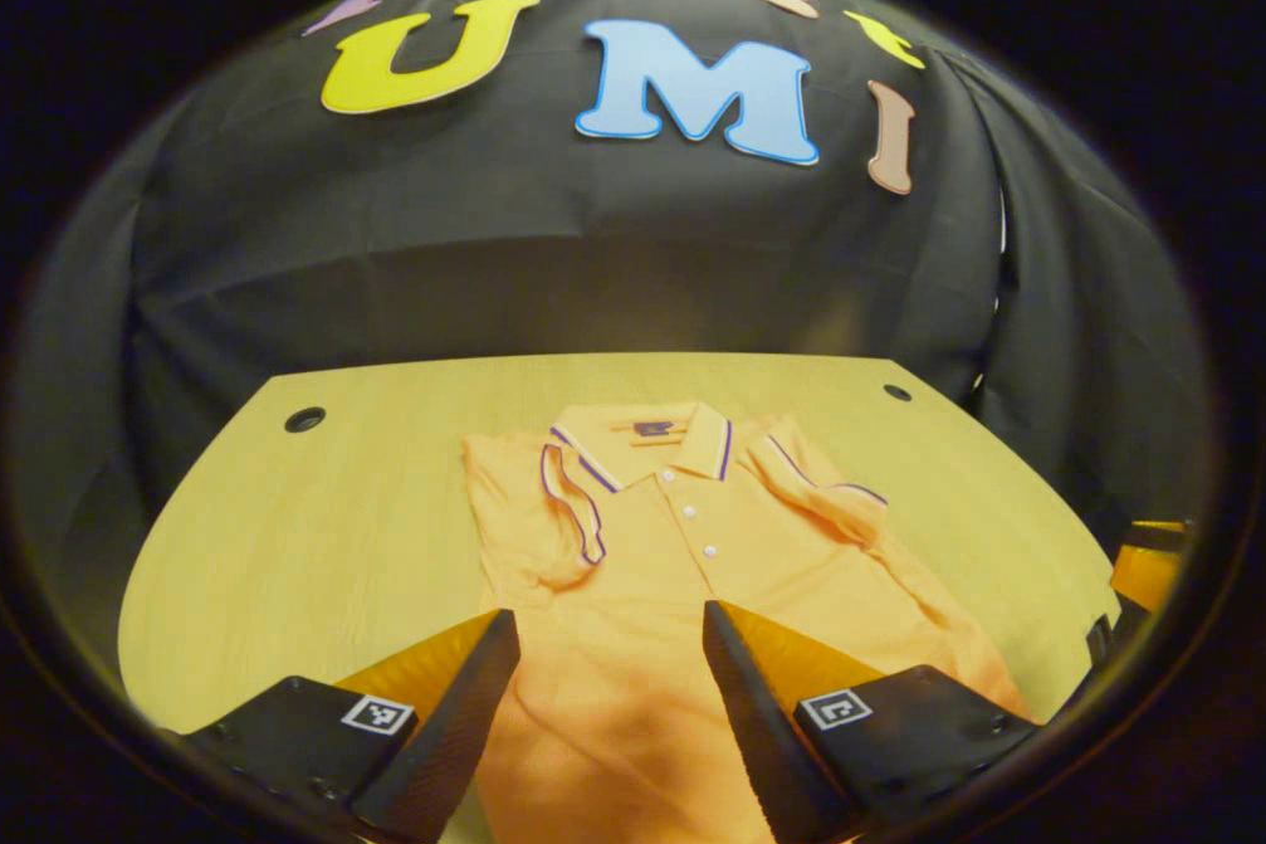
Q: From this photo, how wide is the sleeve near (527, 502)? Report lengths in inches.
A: Around 3.4 inches.
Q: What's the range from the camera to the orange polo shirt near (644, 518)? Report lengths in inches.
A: Around 12.1 inches.
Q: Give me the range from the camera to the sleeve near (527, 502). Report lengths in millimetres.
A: Around 301 millimetres.
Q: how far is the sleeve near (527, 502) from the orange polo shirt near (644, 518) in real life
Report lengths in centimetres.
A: Around 9.2 centimetres.
